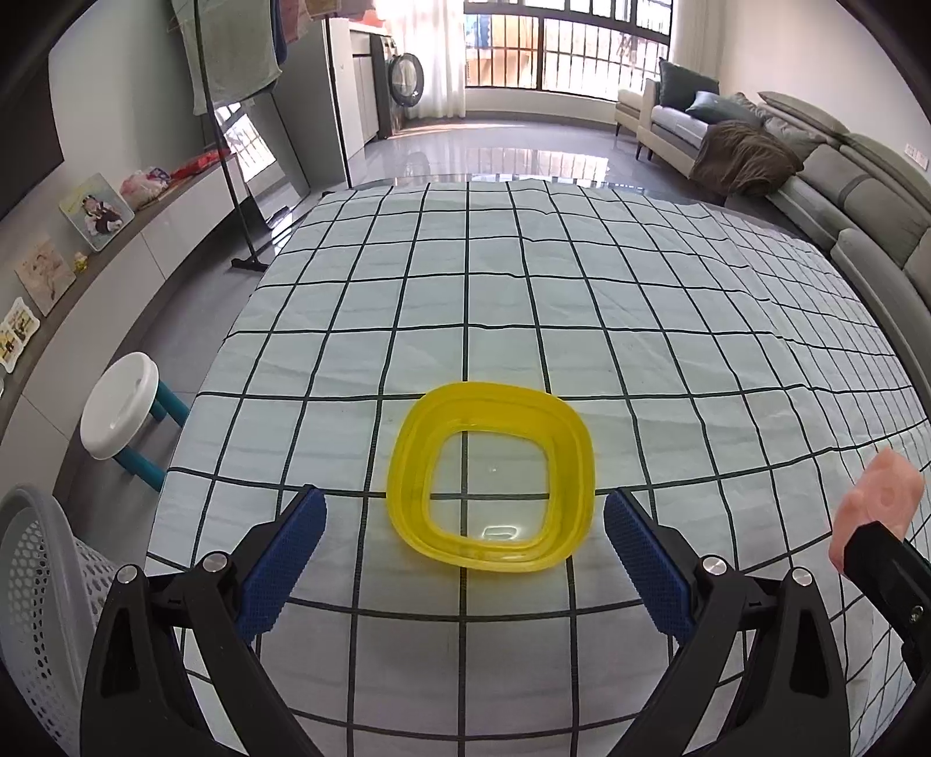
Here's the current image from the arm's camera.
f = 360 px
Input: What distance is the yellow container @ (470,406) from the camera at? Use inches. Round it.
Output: Relative to the camera, the yellow container @ (470,406) sits at a depth of 6 inches.
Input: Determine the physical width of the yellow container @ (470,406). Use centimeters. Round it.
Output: A gripper closing on the yellow container @ (470,406) needs an opening of about 7 centimeters.
